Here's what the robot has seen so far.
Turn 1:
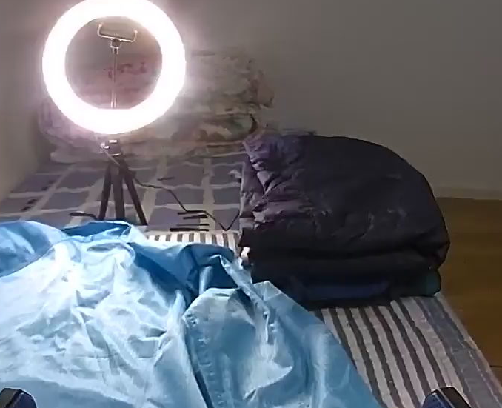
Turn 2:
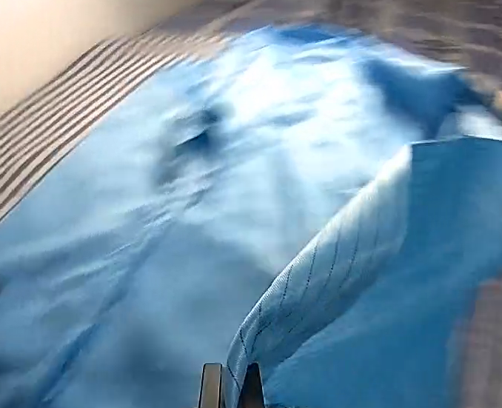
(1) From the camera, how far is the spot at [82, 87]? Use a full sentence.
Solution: The photo places the spot at [82, 87] at a depth of 26.7 inches.
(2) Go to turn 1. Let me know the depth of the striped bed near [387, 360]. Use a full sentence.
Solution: The z-distance from the camera to the striped bed near [387, 360] is 20.5 inches.
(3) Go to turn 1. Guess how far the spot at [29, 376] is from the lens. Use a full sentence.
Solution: The distance from the camera to the spot at [29, 376] is 18.6 inches.
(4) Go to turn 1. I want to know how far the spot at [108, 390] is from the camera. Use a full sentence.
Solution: The camera sees the spot at [108, 390] at a depth of 18.2 inches.
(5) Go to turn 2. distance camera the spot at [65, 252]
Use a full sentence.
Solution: The distance from the camera to the spot at [65, 252] is 16.0 inches.
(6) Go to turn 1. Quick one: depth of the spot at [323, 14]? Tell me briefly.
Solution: The spot at [323, 14] sits 73.6 inches from the camera.
